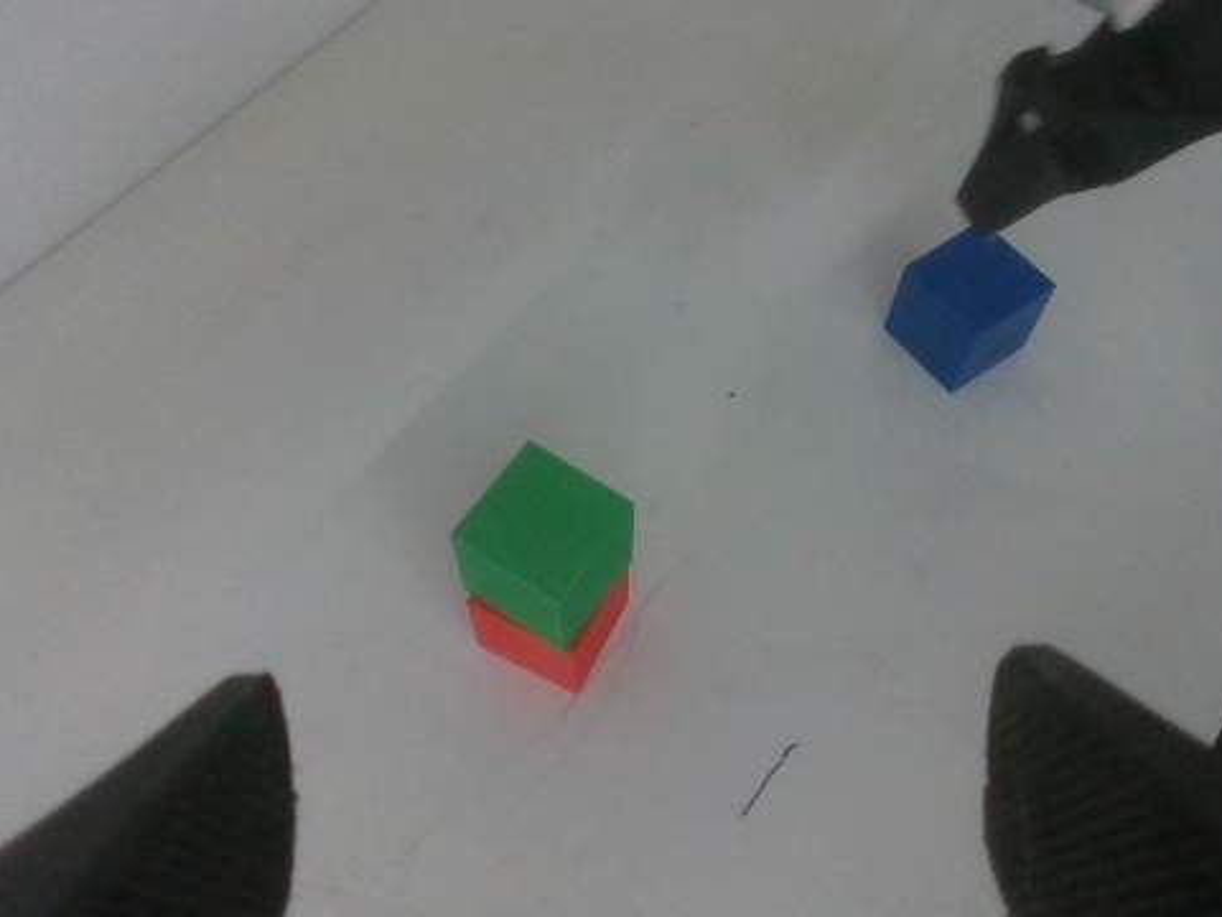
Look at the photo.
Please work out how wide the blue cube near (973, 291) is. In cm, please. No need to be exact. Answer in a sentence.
The physical width of the blue cube near (973, 291) comes out to 7 centimetres.
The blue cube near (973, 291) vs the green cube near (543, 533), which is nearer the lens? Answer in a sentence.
Comparing the blue cube near (973, 291) and the green cube near (543, 533), the smaller distance from the camera belongs to the green cube.
